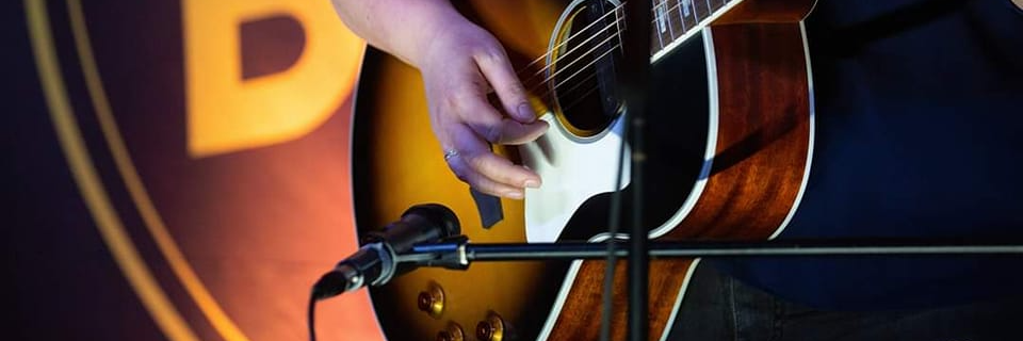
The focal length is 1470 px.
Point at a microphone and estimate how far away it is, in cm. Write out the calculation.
Position in the image: (388, 249)
Opposite edges: (313, 296), (450, 210)
Span in the image = √((450 − 313)² + (296 − 210)²) = 162 px
Actual span ≈ 11.1 cm
Distance from the camera = focal length × actual span ÷ span in the image = 1470 × 11.1 ÷ 162 = 100.7 cm
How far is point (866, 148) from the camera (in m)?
1.12
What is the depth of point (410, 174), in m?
1.43
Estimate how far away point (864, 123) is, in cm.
112.4
